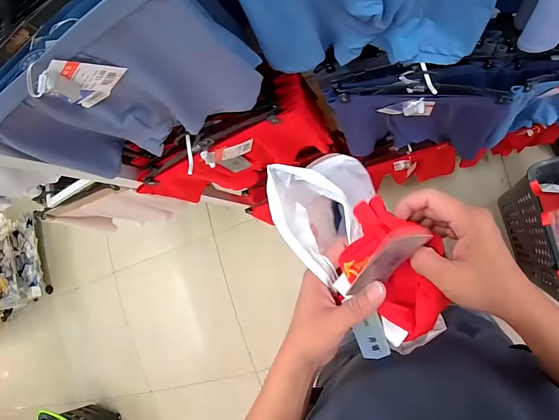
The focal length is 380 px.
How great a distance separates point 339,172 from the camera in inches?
19.53

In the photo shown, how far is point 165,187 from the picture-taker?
73.6cm

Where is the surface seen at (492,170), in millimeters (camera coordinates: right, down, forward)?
(801, -172, 1277)

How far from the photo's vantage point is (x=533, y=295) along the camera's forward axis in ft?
0.819

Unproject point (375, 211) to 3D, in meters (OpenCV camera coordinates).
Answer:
(0.080, 0.001, 0.311)

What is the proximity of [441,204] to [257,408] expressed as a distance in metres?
0.262

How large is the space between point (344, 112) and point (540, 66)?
0.372 meters

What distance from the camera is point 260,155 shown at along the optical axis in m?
0.755

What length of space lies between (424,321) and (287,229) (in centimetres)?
16.0

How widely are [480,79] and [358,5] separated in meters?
0.290

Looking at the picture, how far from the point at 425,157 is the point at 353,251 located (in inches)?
29.17

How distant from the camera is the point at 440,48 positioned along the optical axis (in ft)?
1.555

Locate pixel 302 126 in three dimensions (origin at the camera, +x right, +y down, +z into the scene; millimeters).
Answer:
(38, -150, 671)

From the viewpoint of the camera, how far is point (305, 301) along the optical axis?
345 mm

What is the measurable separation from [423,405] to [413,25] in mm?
459

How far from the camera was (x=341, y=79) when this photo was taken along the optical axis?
584mm

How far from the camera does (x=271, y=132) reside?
66.7cm

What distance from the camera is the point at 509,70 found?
53.7cm
